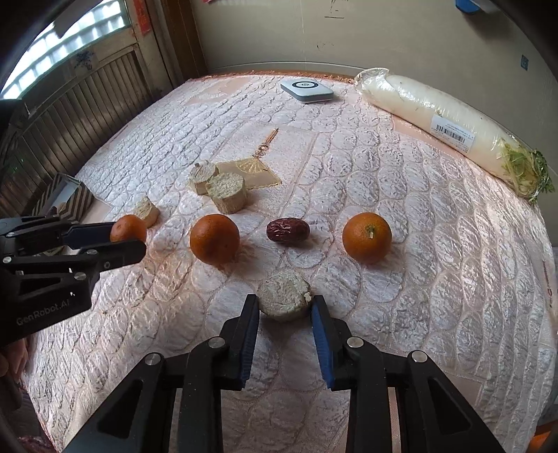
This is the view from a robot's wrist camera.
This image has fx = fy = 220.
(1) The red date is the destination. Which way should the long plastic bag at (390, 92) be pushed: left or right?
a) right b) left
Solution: b
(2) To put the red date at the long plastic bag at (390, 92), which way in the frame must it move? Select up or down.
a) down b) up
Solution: b
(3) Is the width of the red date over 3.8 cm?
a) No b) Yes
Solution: a
